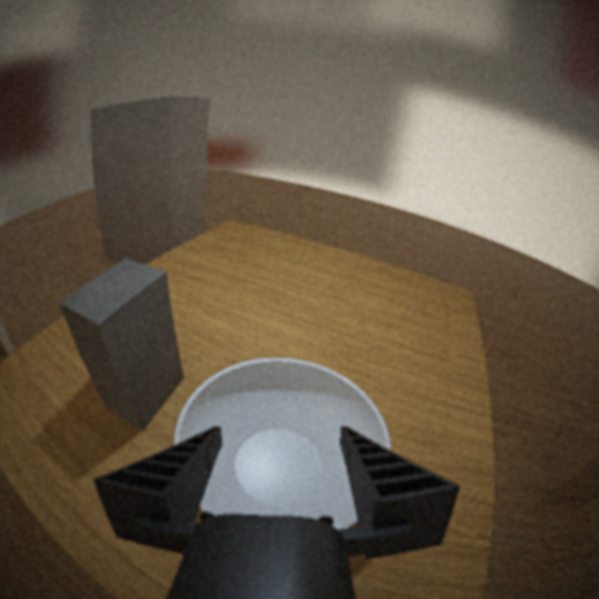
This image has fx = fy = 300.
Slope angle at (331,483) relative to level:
31°
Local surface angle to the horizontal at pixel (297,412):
37°
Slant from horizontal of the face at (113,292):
0°
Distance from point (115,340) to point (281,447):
246 mm
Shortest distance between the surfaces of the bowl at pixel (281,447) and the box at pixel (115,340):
72 mm
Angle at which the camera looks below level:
34°
